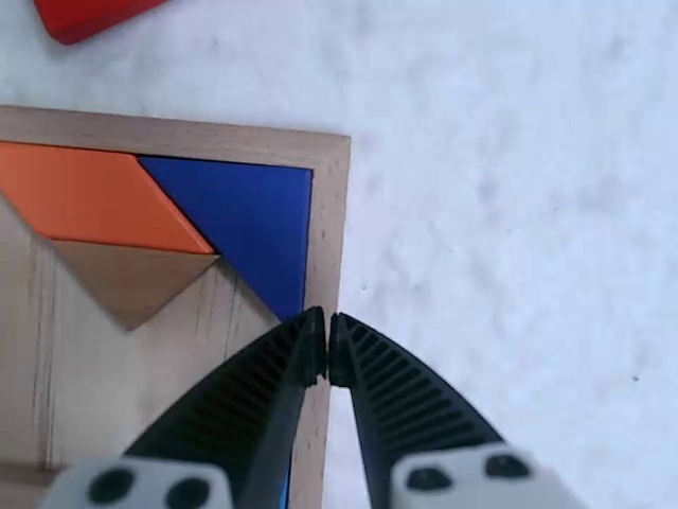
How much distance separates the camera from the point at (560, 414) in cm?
Roughly 15.1 cm.
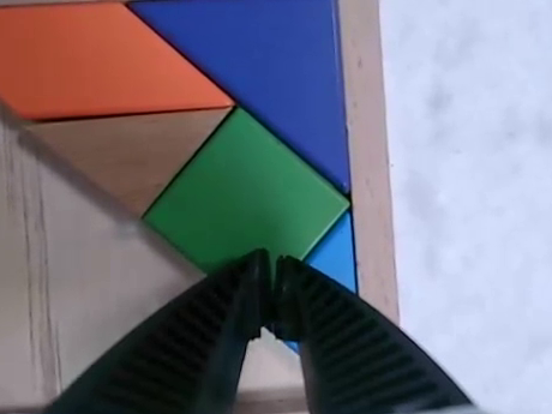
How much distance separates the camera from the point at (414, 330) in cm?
Roughly 14.6 cm.
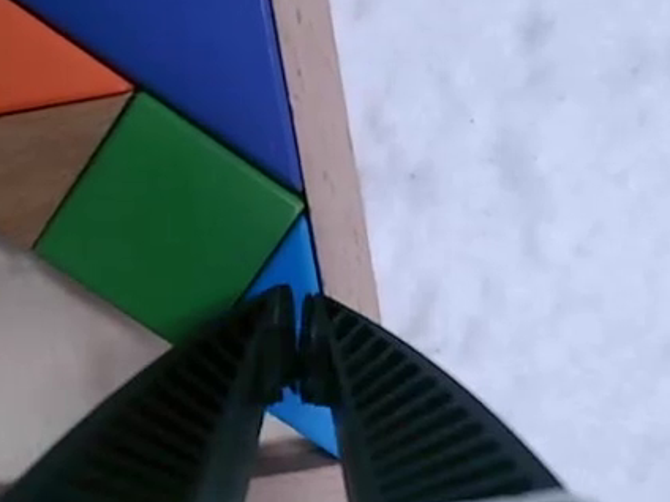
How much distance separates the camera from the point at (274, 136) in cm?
Roughly 13.1 cm.
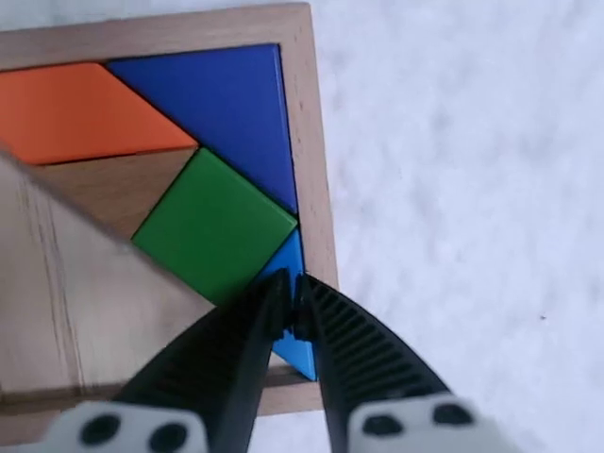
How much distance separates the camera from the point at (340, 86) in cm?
Roughly 13.5 cm.
